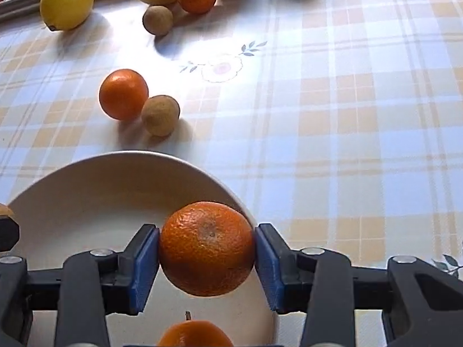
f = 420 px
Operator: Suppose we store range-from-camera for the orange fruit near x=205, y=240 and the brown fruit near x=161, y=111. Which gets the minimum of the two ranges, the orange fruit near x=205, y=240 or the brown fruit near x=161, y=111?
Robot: the orange fruit
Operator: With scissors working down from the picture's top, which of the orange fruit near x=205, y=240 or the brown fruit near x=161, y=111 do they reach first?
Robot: the brown fruit
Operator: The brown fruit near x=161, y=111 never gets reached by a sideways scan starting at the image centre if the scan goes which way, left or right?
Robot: right
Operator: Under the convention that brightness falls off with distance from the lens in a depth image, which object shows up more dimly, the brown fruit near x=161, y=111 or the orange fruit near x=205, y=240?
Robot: the brown fruit
